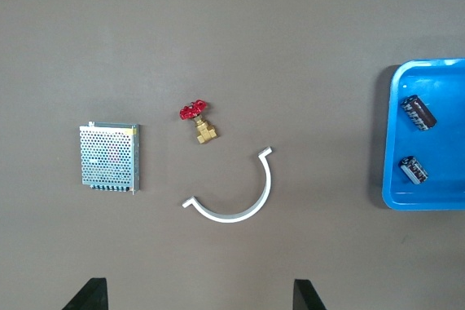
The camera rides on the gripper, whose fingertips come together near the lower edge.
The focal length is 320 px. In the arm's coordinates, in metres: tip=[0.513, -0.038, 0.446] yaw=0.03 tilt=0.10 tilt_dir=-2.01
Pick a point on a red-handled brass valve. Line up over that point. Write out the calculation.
Red-handled brass valve: pixel (190, 112)
Going straight down, the gripper lands at: (225, 167)
Gap right in the picture ≈ -0.058 m
Gap up in the picture ≈ 0.104 m
Picture right, in the arm's axes = (cos(yaw), sin(yaw)) = (cos(0.03), sin(0.03)) = (1.000, 0.030)
Picture up, in the arm's axes = (-sin(yaw), cos(yaw)) = (-0.030, 1.000)
Move = gap right · picture right + gap up · picture up = -0.058 · (1.000, 0.030) + 0.104 · (-0.030, 1.000) = (-0.061, 0.102) m
Goal = tip + move = (0.513, -0.038) + (-0.061, 0.102) = (0.452, 0.064) m
Distance to move = √((-0.061)² + 0.102²) = 0.119 m
Lined up before moving (within 0.02 m)? 0.119 ≥ 0.02, so no
